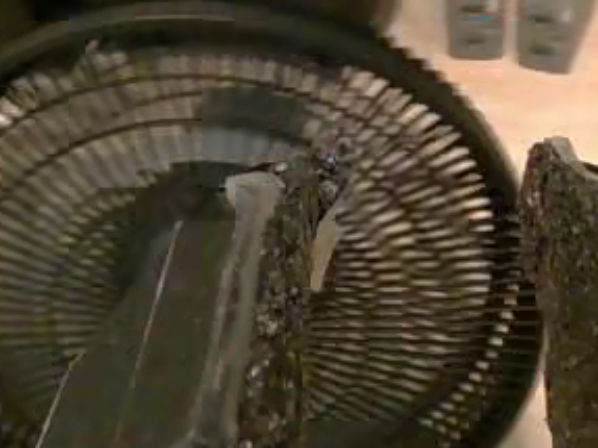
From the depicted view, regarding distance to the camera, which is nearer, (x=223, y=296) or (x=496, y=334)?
(x=223, y=296)

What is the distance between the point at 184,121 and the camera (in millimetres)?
373

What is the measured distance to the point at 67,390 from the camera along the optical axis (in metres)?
0.070

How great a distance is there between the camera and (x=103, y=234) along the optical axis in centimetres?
41.1

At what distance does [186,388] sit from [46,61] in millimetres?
315

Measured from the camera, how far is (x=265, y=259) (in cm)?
7.9

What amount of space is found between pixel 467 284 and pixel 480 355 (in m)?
0.045

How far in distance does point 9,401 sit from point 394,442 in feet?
0.678

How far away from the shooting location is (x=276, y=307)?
77 millimetres

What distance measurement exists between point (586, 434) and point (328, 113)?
0.294m

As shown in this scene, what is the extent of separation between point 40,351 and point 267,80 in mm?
198

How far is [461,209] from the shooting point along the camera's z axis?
1.323 feet

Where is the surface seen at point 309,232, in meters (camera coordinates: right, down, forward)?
(0.001, 0.001, 0.096)

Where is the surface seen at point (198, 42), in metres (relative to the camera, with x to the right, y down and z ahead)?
(-0.042, -0.076, 0.348)

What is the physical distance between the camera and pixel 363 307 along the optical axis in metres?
0.440

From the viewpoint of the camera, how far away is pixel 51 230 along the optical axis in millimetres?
410

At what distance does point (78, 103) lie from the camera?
36.9 centimetres

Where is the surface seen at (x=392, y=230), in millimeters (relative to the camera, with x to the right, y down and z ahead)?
(45, 2, 412)
